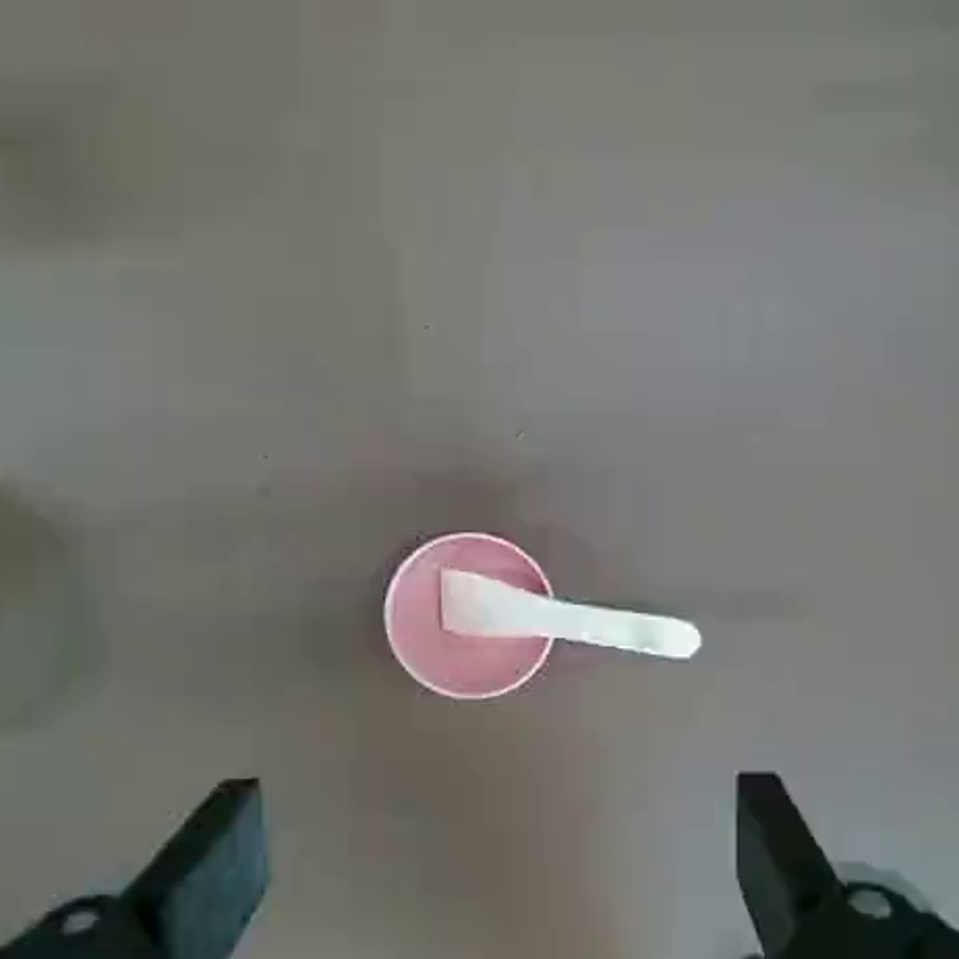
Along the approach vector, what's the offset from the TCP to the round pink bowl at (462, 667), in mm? 419 millimeters
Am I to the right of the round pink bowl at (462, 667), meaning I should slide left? yes
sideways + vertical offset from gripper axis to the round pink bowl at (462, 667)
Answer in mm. left: 58 millimeters, down: 117 millimeters
